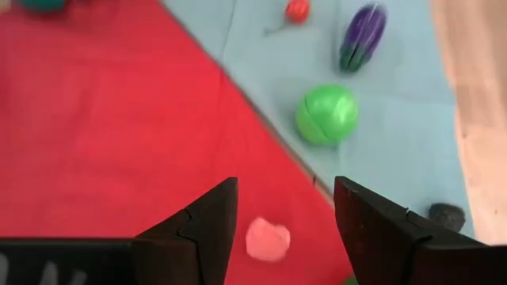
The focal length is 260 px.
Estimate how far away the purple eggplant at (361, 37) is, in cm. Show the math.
Actual size ≈ 3.2 cm
Opposite edges: (347, 31), (377, 45)
Size in the image = √((377 - 347)² + (45 - 31)²) = 33 px
Depth = focal length · actual size / size in the image = 260 · 3.2 / 33 = 25.2 cm
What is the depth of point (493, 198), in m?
0.219
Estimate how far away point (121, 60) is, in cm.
23.5
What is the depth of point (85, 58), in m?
0.232
